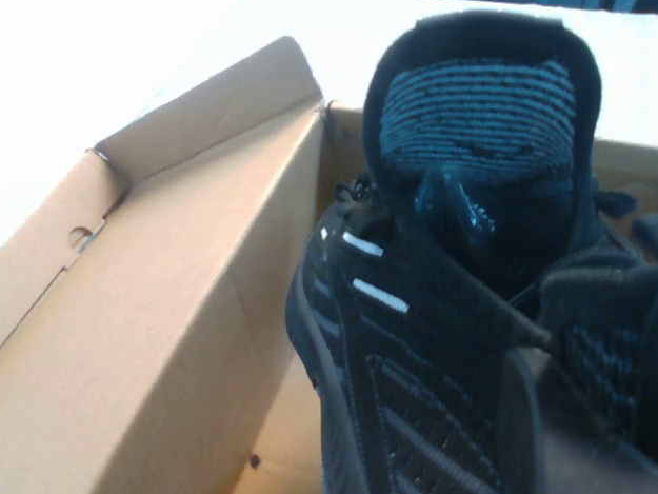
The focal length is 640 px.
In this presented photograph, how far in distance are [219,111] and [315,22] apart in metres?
0.325

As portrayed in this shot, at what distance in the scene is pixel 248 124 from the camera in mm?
395

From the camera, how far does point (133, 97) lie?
586mm

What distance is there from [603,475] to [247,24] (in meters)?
0.682

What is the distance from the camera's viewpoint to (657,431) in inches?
3.22

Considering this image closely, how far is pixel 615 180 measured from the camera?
0.329 meters

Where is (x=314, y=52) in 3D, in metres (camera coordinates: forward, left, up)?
(0.637, 0.015, 0.192)

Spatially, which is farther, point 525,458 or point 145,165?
point 145,165

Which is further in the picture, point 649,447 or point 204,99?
point 204,99

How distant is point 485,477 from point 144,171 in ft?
1.189

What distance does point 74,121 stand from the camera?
1.708 feet

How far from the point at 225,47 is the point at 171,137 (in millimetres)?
280

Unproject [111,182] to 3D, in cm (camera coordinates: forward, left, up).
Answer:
(43.1, 14.6, 4.3)

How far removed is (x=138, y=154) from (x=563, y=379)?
37.5 cm

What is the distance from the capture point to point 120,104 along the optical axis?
0.571 m

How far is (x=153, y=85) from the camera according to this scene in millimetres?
614

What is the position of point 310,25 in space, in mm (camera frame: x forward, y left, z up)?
(674, 20, 230)

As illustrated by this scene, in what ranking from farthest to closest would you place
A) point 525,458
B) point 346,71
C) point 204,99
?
point 346,71 → point 204,99 → point 525,458

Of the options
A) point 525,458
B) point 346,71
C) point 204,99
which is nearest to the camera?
point 525,458

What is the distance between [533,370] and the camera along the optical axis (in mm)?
99

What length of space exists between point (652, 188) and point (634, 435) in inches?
10.69

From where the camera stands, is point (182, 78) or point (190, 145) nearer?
point (190, 145)

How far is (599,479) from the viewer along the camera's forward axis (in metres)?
0.067
